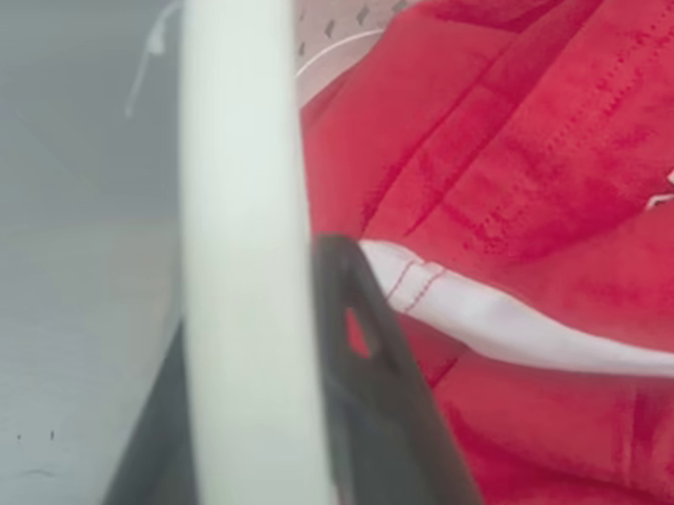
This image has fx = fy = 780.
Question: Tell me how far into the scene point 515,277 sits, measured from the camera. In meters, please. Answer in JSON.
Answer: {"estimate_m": 0.179}

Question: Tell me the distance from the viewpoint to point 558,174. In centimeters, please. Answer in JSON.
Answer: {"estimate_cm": 17.7}

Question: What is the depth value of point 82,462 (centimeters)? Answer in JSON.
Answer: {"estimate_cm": 26.3}

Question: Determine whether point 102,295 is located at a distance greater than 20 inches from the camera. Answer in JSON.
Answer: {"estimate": false}

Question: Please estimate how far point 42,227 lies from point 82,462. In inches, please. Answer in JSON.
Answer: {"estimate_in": 3.3}

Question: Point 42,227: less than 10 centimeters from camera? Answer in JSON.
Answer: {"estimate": false}

